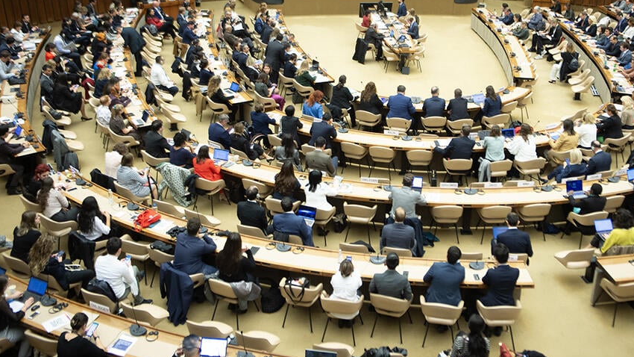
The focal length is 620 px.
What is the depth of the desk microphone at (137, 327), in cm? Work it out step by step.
Opposite edges: (131, 309), (146, 333)
Physical size across the view ≈ 33.4 cm
Size in the image = √((146 - 131)² + (333 - 309)²) = 28 px
Depth = focal length · physical size / size in the image = 620 · 33.4 / 28 = 739.6 cm
